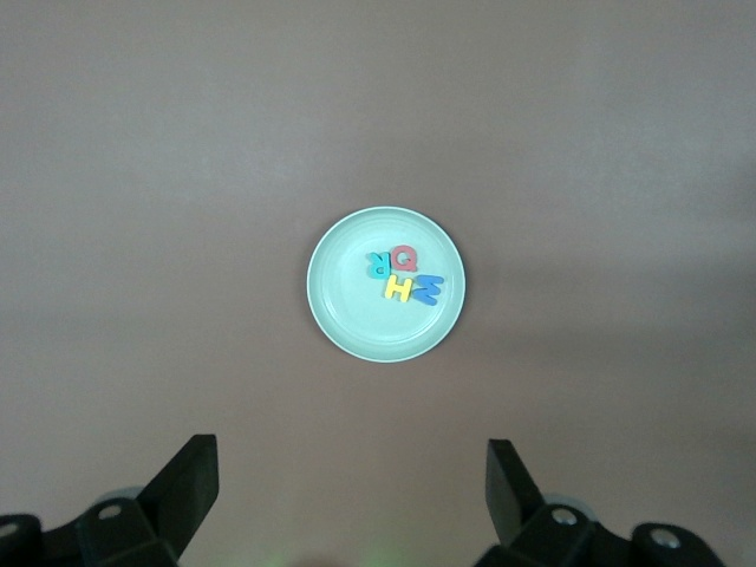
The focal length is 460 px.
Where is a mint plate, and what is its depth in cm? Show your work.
Position in the image: (350, 314)
Opposite edges: (306, 284), (466, 284)
Size in pixels = 466 - 306 = 160 px
Actual size ≈ 20.1 cm
Distance = focal length · actual size / size in pixels = 460 · 20.1 / 160 = 57.8 cm
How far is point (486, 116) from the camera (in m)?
0.564
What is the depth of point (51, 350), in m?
0.626
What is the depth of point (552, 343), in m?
0.614
